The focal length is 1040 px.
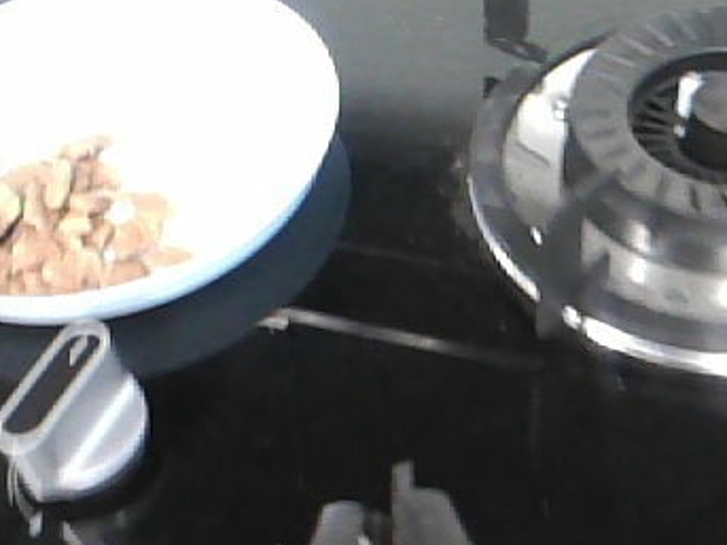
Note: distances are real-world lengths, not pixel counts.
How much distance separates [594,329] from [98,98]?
230mm

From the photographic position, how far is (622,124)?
13.92 inches

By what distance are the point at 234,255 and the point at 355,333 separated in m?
0.049

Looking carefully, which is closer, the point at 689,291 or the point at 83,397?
the point at 83,397

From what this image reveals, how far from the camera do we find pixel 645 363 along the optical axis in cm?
32.7

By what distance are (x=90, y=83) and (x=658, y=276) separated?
0.818ft

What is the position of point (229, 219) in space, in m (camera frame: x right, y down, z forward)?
(-0.048, -0.019, 0.378)

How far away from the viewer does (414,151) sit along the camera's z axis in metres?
0.401

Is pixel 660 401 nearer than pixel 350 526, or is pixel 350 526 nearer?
pixel 350 526

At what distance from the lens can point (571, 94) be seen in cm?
36.5

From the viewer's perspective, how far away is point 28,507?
1.026 ft

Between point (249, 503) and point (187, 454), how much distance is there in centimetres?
2.7

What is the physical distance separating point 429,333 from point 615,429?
2.66 inches

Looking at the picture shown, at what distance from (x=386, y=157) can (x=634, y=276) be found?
111mm

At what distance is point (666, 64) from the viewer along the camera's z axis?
1.226 feet

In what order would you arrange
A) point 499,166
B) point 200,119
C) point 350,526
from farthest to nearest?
point 200,119, point 499,166, point 350,526

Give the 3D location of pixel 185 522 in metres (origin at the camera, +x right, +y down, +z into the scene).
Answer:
(-0.052, 0.073, 0.305)

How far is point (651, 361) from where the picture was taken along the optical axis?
32.7 cm

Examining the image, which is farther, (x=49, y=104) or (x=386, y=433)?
(x=49, y=104)

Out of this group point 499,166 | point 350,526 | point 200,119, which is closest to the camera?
point 350,526

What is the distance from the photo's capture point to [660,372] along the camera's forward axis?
12.79 inches

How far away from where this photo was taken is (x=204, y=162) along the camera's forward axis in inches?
15.92

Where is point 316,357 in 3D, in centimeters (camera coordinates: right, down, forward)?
(-1.5, 2.8, 34.0)
